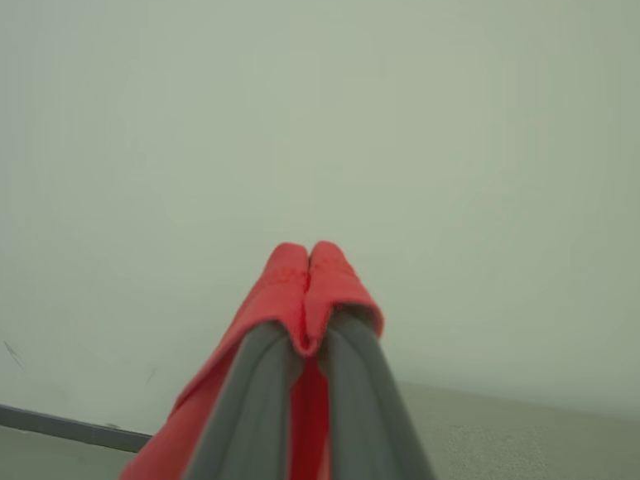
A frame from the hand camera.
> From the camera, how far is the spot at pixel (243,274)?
0.621 metres from the camera.
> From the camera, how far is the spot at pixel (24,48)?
0.518 metres from the camera.
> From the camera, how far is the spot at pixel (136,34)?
0.511 metres from the camera.
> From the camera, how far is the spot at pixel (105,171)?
0.580 metres from the camera.
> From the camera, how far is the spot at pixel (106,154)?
0.572 metres from the camera.
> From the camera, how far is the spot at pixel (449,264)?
0.601 metres from the camera.
